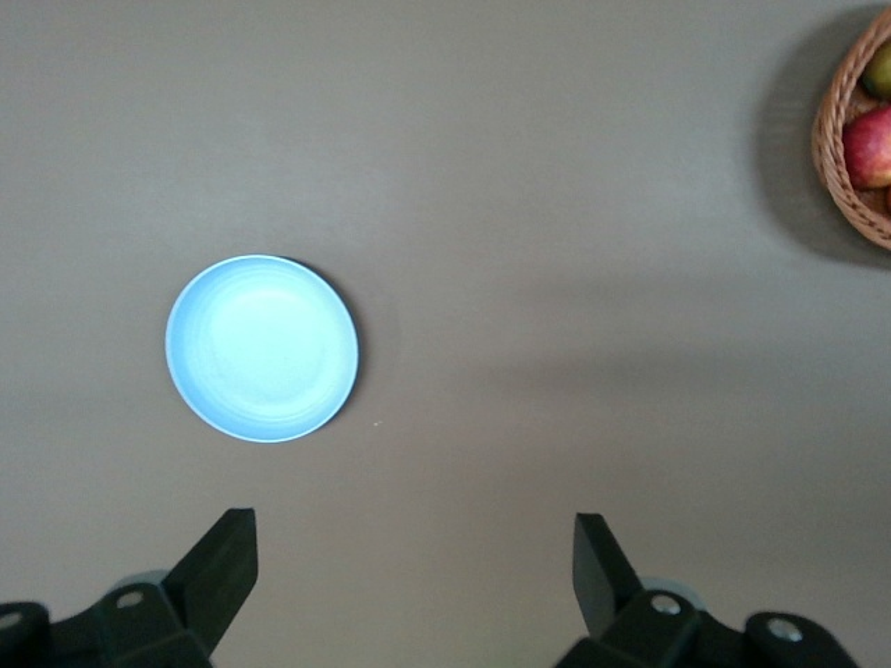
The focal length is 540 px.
Q1. Which side of the apple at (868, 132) is the blue plate at (261, 333) on in the image, left or right?
A1. left

Q2. With the blue plate at (261, 333) as the fixed target, is the apple moved down or up in the image?
A2. down

Q3. Is the blue plate at (261, 333) too wide to go between the gripper's fingers at their full opening of 10 cm?
A3. yep

